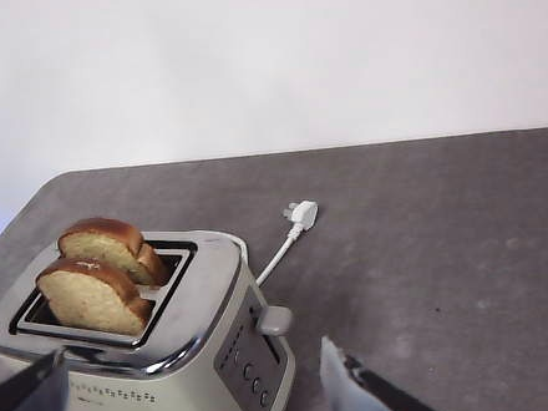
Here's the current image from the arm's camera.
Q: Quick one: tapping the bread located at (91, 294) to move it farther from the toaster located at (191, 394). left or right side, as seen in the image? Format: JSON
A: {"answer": "right"}
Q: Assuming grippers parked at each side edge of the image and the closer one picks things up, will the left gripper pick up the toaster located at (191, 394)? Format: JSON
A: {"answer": "yes"}
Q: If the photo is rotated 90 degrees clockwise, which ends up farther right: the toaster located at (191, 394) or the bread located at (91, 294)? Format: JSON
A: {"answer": "the bread"}
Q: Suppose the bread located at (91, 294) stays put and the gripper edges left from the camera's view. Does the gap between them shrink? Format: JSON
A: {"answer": "yes"}
